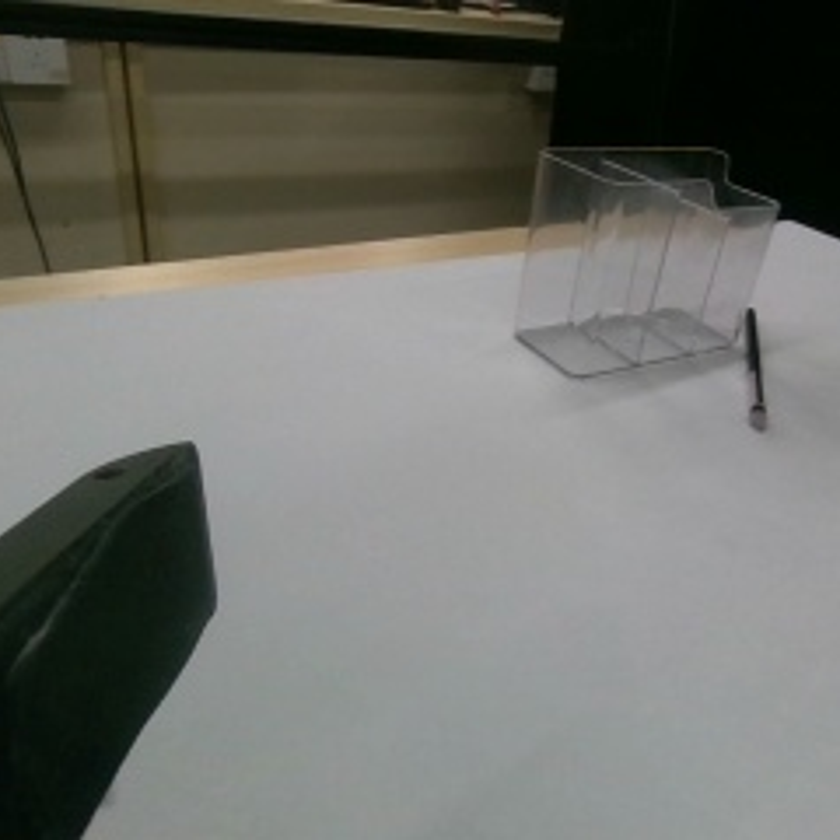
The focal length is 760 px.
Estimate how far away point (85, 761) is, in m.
0.067
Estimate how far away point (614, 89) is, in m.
1.349
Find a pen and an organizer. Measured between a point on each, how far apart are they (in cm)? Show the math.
Pen: pixel (754, 334), depth ~ 45.6 cm
Organizer: pixel (649, 236), depth ~ 36.1 cm
Gap across the image ~ 9.0 cm
Depth gap = 45.6 - 36.1 = 9.5 cm
Total distance = sqrt(gap across the image**2 + depth gap**2) = sqrt(9.0**2 + 9.5**2) = 13.1 cm
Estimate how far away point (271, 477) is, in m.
0.287
